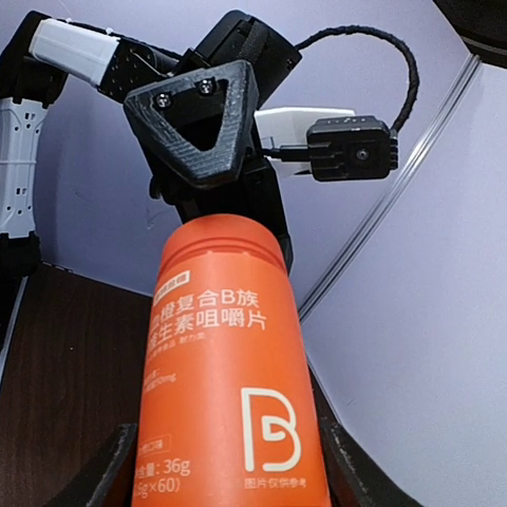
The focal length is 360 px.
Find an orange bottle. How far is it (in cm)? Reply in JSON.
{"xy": [229, 435], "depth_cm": 6.9}
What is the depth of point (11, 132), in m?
0.400
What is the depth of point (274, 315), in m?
0.099
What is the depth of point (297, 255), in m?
0.913
